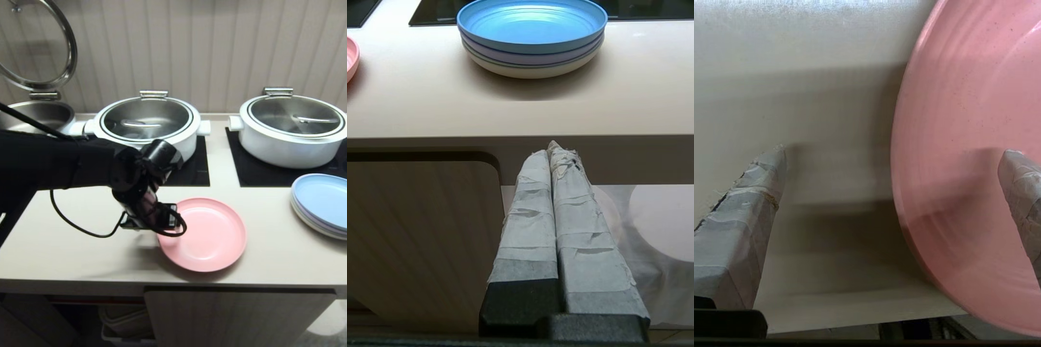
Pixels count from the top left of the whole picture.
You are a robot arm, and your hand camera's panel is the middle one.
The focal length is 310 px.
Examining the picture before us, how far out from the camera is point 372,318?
98.4cm

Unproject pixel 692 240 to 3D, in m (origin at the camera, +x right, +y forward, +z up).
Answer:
(0.384, 0.680, -0.148)

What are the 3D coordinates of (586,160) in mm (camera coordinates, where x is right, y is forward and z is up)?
(74, 348, 15)

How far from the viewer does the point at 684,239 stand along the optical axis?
2.235ft

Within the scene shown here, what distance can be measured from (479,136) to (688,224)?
1.934 ft

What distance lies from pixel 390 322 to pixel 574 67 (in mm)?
886

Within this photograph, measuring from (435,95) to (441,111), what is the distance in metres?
0.033

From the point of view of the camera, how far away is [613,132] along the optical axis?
32.5cm

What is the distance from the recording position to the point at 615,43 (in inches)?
17.63

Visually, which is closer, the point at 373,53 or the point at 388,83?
the point at 388,83

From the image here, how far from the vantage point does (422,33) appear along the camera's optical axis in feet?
1.595

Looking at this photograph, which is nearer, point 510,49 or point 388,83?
point 510,49

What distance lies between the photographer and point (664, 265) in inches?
26.09

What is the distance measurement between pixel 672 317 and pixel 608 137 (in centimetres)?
68.8

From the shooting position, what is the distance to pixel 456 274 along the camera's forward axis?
0.608 meters

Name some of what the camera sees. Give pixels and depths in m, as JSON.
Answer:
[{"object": "fluted beige cabinet door", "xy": [359, 231], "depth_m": 0.494}]

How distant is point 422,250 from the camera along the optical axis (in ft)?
1.760

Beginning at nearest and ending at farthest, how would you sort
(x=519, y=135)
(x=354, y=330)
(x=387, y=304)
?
(x=519, y=135), (x=387, y=304), (x=354, y=330)
